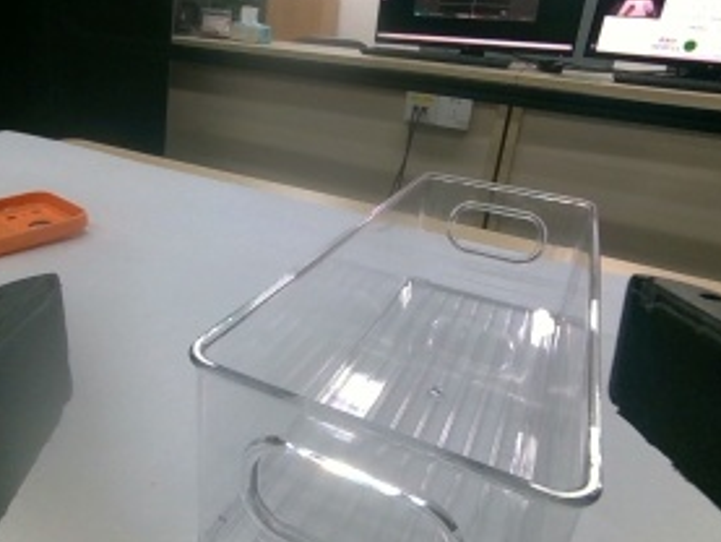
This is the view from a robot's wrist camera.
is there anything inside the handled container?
No, the container looks empty.
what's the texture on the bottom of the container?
The bottom has parallel ridges running along it.
What depth would a depth sensor at the camera report for the spot at pixel (x=542, y=37), in centimeters? Digits only.
169.8
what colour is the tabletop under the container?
pale bluish grey
